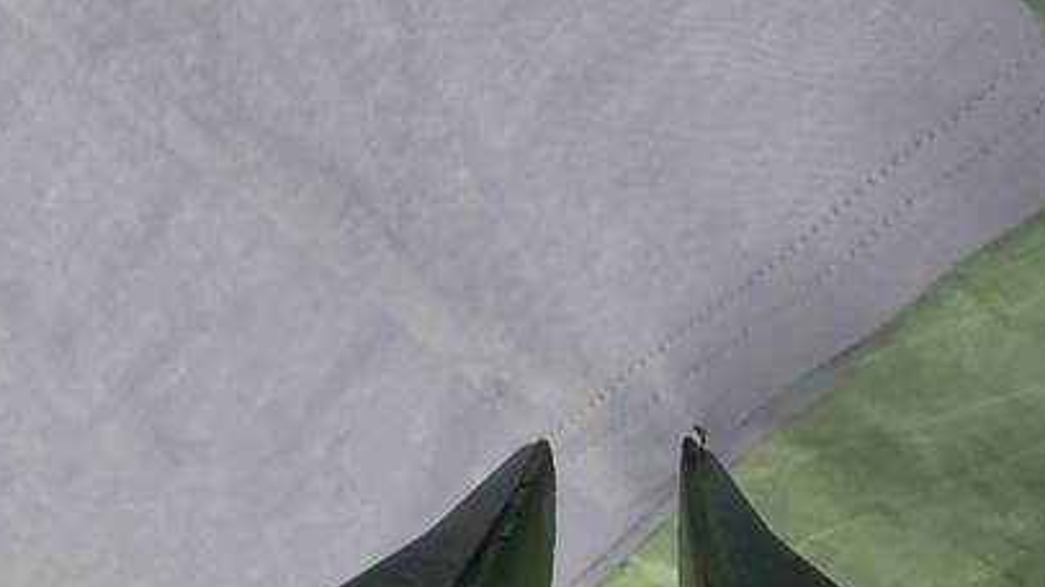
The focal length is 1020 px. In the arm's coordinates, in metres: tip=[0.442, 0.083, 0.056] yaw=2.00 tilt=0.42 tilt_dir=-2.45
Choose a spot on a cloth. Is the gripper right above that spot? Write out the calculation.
Cloth: pixel (323, 117)
Spot straight below the gripper: (645, 348)
Offset right in the image: about -0.055 m
Offset up in the image: about 0.041 m
Image right, in the arm's axes = (cos(yaw), sin(yaw)) = (cos(2.00), sin(2.00)) = (-0.416, 0.909)
Image up, in the arm's axes = (-sin(yaw), cos(yaw)) = (-0.909, -0.416)
Move = offset right * image right + offset up * image up = -0.055 * (-0.416, 0.909) + 0.041 * (-0.909, -0.416) = (-0.014, -0.067) m
New position = tip + move = (0.442, 0.083) + (-0.014, -0.067) = (0.428, 0.016) m
Distance to move = sqrt((-0.014)^2 + (-0.067)^2) = 0.068 m
Lined up (within 0.02 m)? 0.068 >= 0.02, so no
